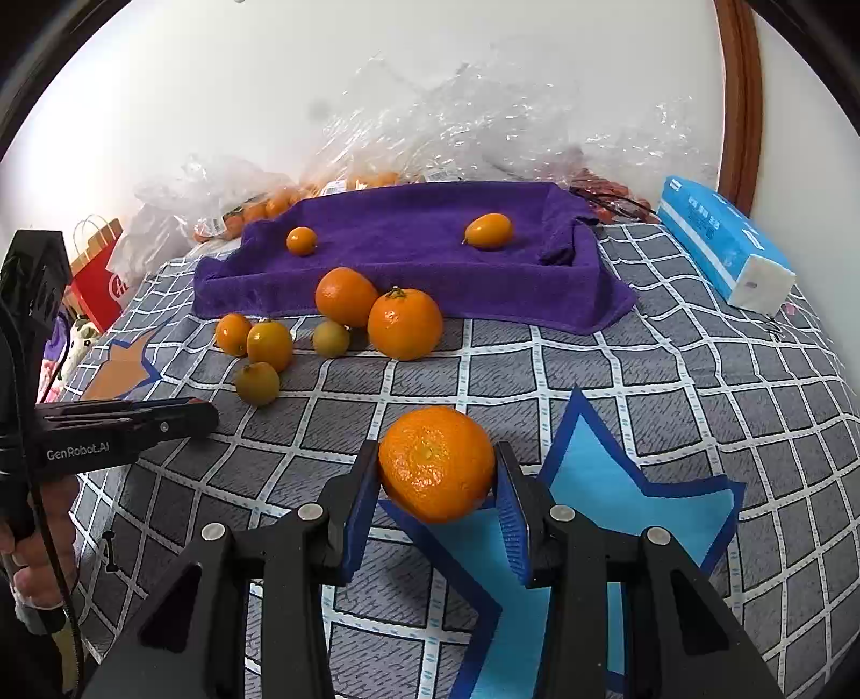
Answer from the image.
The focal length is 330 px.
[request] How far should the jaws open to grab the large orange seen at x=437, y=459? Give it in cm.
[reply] Close to 3.9 centimetres.
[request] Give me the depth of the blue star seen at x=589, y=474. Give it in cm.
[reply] I'd say 13.1 centimetres.
